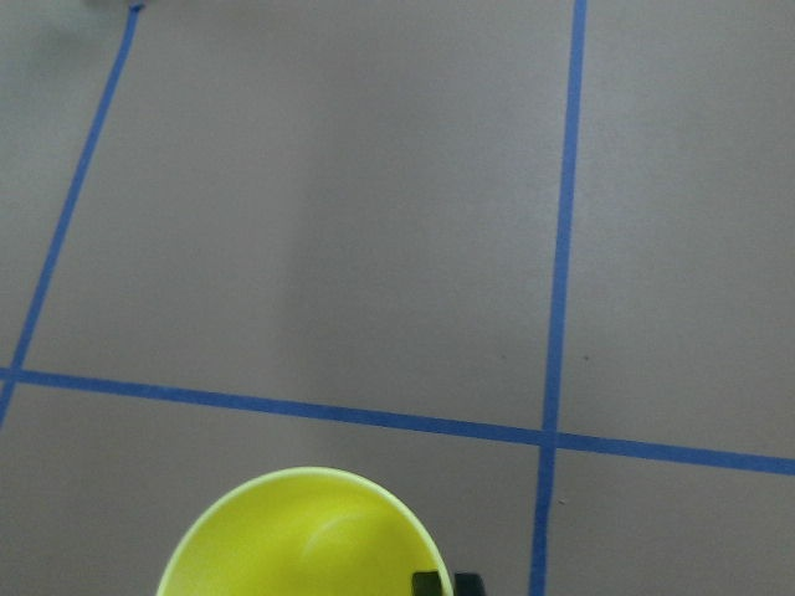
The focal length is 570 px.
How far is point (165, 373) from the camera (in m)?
0.42
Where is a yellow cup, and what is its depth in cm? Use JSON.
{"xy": [299, 530], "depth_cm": 20.0}
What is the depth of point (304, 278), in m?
0.43
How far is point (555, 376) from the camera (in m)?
0.39
